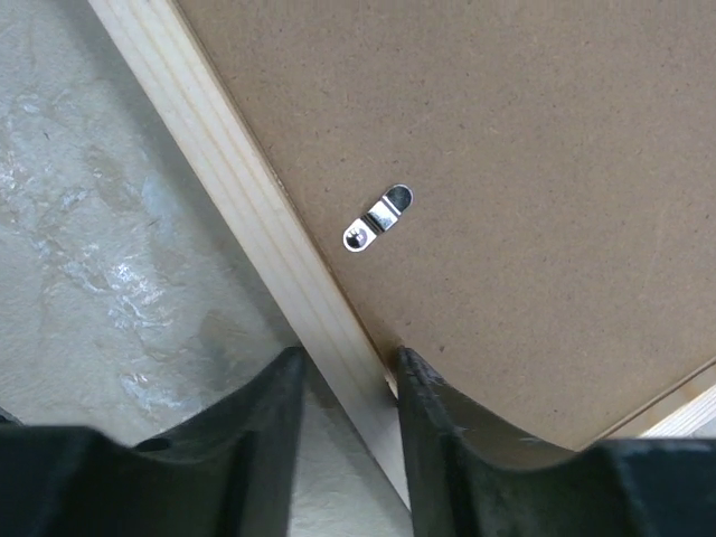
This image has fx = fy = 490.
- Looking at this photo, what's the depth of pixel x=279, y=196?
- roughly 4.8 inches
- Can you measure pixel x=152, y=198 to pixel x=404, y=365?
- roughly 3.2 inches
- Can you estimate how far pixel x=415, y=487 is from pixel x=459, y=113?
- roughly 3.9 inches
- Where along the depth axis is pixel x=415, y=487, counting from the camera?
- roughly 4.3 inches
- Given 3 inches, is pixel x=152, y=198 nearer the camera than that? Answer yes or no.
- no
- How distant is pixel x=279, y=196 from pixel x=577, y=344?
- roughly 4.7 inches
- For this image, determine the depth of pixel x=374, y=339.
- roughly 5.9 inches
